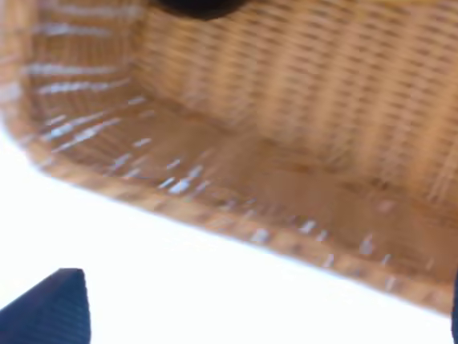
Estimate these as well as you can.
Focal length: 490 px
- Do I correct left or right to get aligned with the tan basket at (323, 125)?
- right
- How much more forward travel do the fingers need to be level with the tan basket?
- 13.1 cm
